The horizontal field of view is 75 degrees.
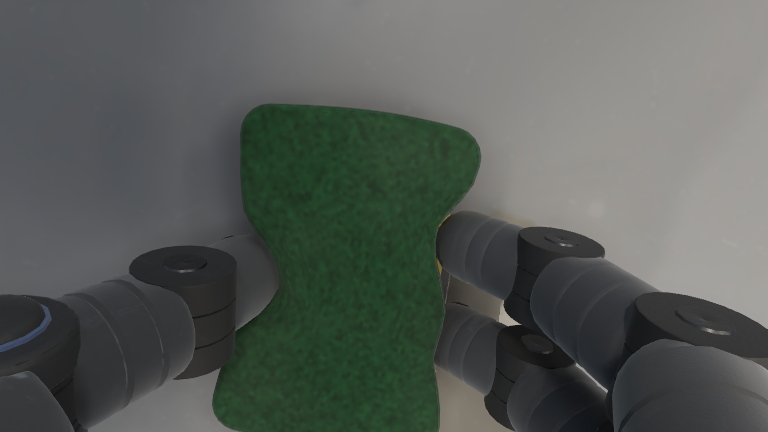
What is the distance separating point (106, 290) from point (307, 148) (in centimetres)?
5.8

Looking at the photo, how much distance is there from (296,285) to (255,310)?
13mm

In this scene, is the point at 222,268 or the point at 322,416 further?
the point at 322,416

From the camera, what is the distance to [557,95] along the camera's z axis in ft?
0.543

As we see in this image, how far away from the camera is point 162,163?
0.163 metres

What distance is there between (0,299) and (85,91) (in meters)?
0.094

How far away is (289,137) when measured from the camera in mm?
132

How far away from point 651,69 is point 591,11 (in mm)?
28

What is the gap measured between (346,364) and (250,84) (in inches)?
3.61

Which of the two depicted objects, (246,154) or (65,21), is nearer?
(246,154)

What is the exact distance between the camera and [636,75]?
16.6 cm

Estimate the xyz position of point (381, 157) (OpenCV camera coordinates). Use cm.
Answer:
(-0.1, -1.6, 13.4)

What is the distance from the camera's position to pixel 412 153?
0.134 metres

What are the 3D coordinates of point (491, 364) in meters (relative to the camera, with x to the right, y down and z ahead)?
(0.029, 0.040, 0.137)

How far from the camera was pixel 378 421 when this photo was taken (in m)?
0.143

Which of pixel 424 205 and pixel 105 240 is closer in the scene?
pixel 424 205

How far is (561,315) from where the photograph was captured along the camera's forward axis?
0.109m

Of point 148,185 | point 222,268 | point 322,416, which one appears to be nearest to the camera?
point 222,268

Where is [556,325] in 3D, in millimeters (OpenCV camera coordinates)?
(38, 24, 111)

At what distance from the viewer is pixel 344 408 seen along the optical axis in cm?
14.2

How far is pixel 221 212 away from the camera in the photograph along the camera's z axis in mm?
166

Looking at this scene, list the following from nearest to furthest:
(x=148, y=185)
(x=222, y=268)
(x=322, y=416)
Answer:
(x=222, y=268)
(x=322, y=416)
(x=148, y=185)

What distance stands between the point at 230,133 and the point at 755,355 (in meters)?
0.145
